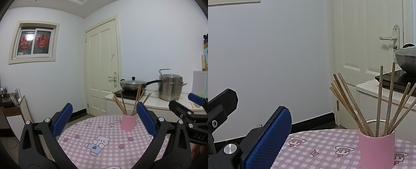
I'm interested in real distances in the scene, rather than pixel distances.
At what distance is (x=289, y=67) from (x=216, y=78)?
678 mm

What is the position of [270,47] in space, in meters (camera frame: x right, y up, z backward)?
(-0.367, 0.304, -1.670)

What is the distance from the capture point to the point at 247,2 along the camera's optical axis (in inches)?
58.95

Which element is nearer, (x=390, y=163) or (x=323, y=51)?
(x=390, y=163)

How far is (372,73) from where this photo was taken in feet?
4.628

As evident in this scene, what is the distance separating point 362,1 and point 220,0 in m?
1.171

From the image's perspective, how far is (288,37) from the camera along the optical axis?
1711mm

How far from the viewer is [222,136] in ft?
5.362

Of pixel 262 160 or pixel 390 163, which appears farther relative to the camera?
pixel 390 163

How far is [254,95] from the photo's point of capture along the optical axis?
1.702m

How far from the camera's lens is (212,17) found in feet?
4.625

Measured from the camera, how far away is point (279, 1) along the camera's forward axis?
160.1 centimetres

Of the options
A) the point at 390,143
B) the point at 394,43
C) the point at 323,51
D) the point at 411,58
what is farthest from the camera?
the point at 323,51

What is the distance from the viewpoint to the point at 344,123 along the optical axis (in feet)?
6.385

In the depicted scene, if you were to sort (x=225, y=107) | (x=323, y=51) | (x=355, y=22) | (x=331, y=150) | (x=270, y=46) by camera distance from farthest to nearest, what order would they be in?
(x=323, y=51), (x=270, y=46), (x=355, y=22), (x=331, y=150), (x=225, y=107)

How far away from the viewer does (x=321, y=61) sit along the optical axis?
189.7cm

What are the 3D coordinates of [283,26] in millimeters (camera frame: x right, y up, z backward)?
(-268, 489, -1671)

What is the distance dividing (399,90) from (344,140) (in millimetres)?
298

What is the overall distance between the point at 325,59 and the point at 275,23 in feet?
1.966

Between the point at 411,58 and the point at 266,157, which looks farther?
the point at 411,58

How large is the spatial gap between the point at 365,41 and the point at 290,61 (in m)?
0.703

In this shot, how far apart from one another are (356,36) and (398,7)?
0.480 metres

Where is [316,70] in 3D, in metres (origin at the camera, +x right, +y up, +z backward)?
(0.049, 0.132, -1.901)
